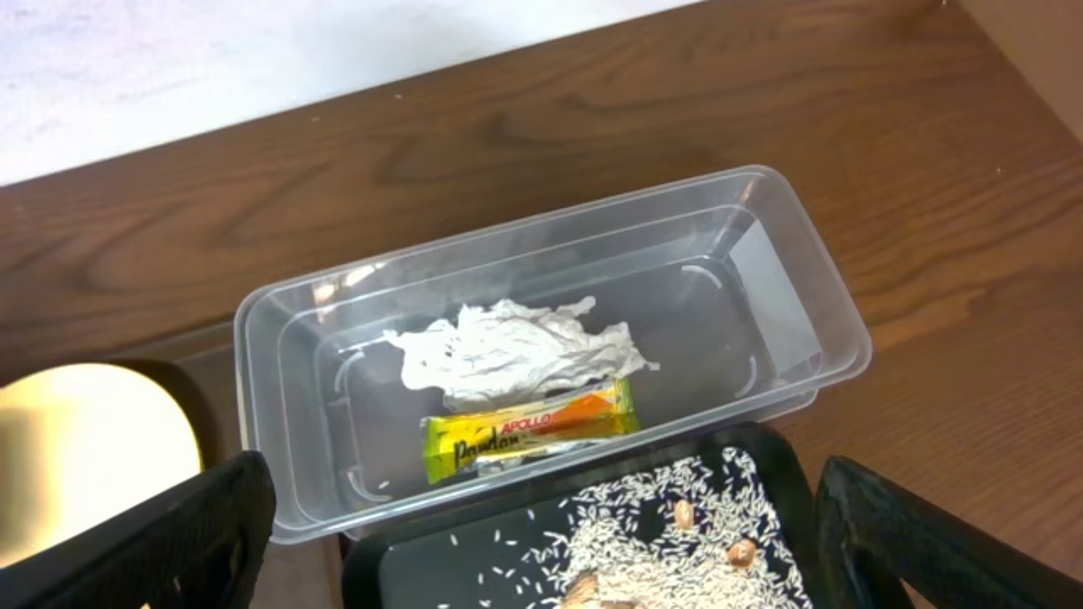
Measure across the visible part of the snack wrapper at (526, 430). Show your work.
True size ≈ 13.3 cm
Edges: (424, 451), (631, 409)
Size in the image = √((631 - 424)² + (451 - 409)²) = 211 px
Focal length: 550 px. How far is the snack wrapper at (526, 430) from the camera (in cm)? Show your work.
Distance = focal length × true size / size in the image = 550 × 13.3 / 211 = 34.7 cm
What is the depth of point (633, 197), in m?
0.326
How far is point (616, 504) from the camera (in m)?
0.352
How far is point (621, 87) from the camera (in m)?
0.484
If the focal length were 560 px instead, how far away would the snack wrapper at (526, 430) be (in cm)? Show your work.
Distance = focal length × true size / size in the image = 560 × 13.3 / 211 = 35.3 cm
